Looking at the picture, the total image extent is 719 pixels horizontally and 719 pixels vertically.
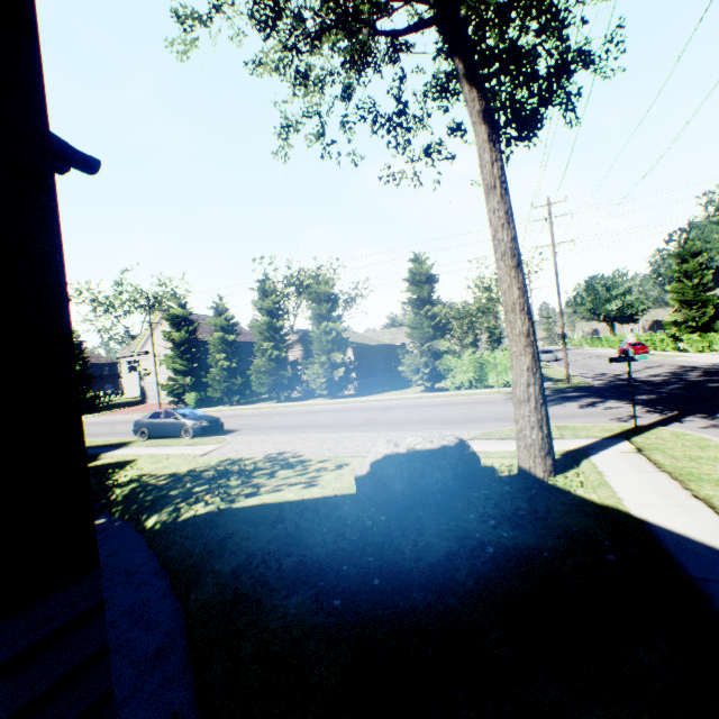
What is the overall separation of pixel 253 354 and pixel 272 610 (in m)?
49.7

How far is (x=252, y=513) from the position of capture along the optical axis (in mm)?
8109

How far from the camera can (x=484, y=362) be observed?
82.9 feet

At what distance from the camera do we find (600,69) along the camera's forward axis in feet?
32.5

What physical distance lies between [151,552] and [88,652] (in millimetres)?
8363

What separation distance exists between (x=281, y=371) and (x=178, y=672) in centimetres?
2881

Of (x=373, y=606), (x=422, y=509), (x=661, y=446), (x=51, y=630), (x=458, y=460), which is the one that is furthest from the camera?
(x=661, y=446)

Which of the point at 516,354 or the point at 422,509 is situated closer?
the point at 422,509

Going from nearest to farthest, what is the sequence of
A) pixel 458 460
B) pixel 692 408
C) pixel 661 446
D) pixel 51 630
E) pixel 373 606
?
pixel 51 630
pixel 373 606
pixel 458 460
pixel 661 446
pixel 692 408

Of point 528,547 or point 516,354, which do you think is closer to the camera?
point 528,547

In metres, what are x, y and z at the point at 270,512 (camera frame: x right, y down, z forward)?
(-1.99, 3.42, 8.01)

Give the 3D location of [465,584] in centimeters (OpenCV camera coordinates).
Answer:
(143, 303, 484)

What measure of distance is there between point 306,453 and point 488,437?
6.33 meters

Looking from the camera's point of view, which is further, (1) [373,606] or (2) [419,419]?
(2) [419,419]

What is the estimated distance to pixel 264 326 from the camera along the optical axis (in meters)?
32.8

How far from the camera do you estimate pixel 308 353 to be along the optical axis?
3594 cm

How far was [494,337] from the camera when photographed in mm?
55844

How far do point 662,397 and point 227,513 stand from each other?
59.6ft

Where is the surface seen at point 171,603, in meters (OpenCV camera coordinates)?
(-3.32, 4.31, 6.34)

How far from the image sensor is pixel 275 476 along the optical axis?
10.6m

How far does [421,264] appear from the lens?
88.1 feet

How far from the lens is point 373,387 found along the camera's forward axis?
122 feet

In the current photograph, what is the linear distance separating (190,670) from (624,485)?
26.6ft
